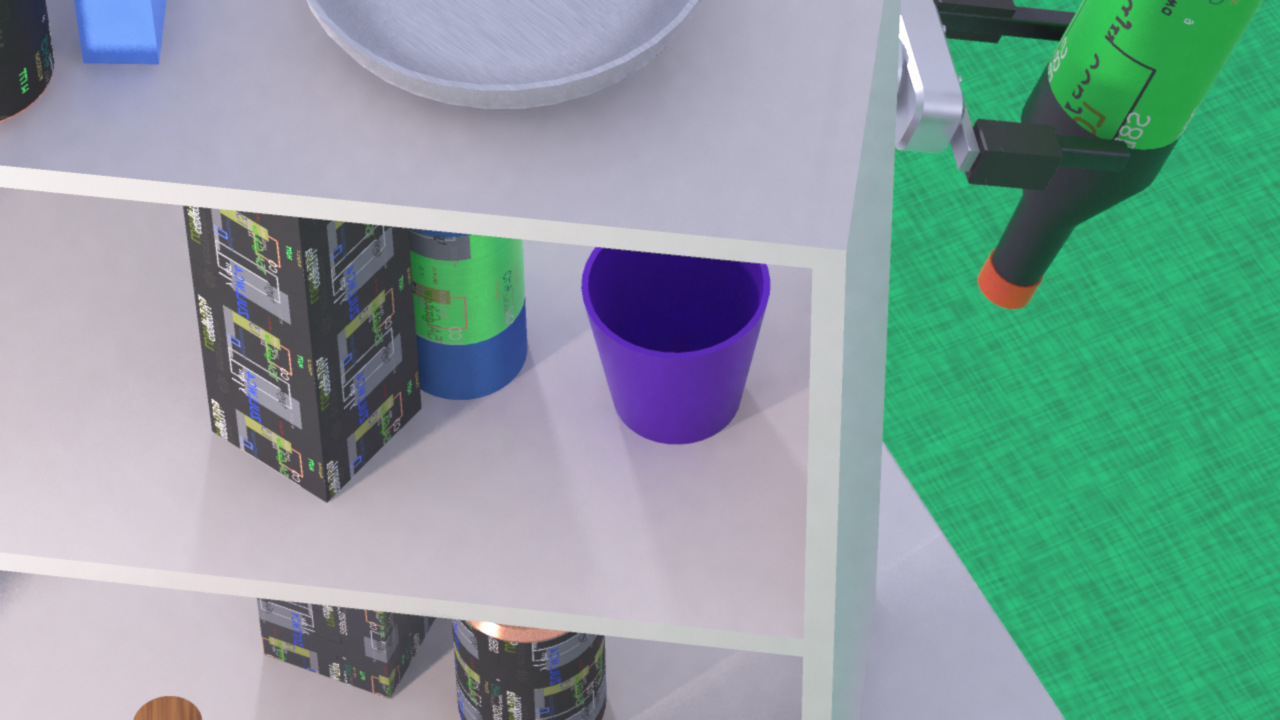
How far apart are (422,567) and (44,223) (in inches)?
10.68

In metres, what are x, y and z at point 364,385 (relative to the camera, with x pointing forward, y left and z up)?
(2.190, 0.122, -0.011)

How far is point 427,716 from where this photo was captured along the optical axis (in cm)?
246.8

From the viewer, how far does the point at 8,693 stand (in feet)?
8.13

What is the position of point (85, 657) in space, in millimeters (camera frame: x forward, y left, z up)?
(2493, 278, -149)

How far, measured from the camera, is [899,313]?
3.74 metres

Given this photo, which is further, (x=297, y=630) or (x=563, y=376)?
(x=297, y=630)

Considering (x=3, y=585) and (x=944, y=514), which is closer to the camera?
(x=3, y=585)

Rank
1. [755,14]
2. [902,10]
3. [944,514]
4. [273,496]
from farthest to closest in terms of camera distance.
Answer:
1. [944,514]
2. [902,10]
3. [273,496]
4. [755,14]

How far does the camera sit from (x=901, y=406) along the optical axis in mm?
3682

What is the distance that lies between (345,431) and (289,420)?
0.03m

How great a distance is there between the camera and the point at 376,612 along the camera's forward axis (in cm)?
241.8

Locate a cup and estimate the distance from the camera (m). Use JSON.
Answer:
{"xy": [674, 337], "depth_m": 2.265}

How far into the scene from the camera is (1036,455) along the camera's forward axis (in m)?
3.65

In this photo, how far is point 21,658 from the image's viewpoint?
8.179 ft

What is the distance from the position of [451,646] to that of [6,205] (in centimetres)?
33.9

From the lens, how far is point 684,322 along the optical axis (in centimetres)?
225.9

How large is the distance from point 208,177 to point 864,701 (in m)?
0.63
